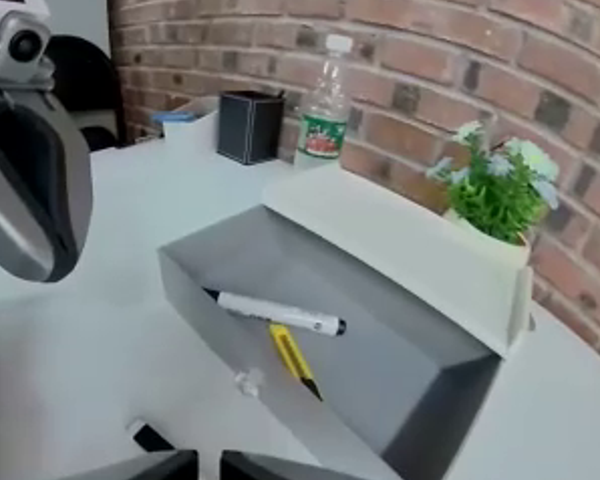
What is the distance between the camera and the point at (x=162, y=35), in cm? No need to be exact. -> 66 cm
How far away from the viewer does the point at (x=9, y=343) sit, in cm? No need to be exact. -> 16 cm
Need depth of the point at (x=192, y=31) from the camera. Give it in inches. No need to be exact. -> 24 in
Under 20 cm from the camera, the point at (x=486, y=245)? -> no
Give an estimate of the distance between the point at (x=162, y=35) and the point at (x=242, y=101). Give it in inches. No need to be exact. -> 15 in
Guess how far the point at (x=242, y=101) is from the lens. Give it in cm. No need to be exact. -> 51 cm
